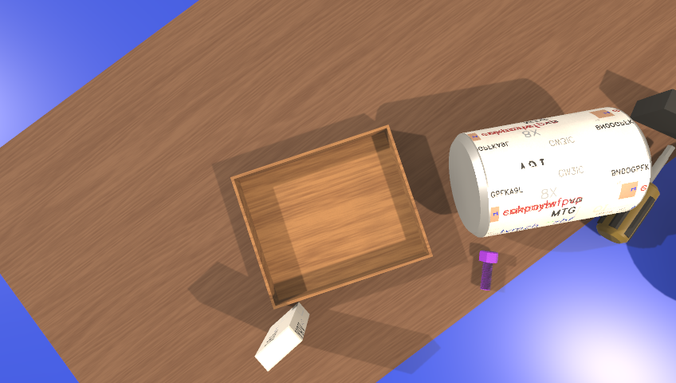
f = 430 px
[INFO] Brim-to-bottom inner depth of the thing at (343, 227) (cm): 1.8
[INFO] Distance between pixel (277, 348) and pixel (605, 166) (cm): 23.4
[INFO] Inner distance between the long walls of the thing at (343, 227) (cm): 9.9
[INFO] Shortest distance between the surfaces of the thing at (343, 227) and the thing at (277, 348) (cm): 0.4
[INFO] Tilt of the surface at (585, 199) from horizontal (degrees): 36
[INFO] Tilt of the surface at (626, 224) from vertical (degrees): 82
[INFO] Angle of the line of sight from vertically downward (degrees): 1
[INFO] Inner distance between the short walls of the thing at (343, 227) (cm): 12.0
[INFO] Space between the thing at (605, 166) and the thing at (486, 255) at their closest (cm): 2.1
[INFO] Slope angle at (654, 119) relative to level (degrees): 90
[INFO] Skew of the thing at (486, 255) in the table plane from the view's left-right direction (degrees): 84
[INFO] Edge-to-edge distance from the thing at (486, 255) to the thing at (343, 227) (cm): 3.9
